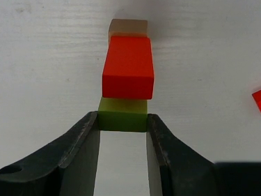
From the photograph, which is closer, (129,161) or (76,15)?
(76,15)

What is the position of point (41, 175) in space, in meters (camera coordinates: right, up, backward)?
(-0.021, -0.018, -0.064)

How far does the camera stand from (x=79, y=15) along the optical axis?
184 millimetres

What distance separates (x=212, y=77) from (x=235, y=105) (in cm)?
3.4

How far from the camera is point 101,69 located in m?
0.207

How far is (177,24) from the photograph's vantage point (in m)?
0.184

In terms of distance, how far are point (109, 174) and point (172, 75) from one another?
12.7 centimetres

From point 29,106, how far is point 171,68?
0.402 ft

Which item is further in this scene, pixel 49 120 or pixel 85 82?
pixel 49 120

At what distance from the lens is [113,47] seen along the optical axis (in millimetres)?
148

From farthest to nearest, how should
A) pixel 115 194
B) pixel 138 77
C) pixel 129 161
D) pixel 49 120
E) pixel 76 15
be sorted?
pixel 115 194, pixel 129 161, pixel 49 120, pixel 76 15, pixel 138 77

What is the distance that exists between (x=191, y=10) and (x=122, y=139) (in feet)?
0.413

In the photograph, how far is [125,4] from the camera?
0.178m

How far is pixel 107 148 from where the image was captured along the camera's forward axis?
0.254 meters

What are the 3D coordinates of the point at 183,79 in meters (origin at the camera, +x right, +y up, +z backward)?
(0.041, 0.014, -0.209)

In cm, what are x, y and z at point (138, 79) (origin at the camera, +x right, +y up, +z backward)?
(0.4, 0.9, -12.5)

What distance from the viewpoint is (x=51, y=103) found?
22.7 cm

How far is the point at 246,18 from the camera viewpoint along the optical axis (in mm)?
180

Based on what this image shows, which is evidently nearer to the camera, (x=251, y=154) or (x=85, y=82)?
(x=85, y=82)

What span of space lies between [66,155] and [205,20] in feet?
0.452

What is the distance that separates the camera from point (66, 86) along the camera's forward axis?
0.217 m

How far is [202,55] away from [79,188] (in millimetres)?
142

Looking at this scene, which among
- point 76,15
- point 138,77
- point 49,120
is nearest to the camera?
point 138,77
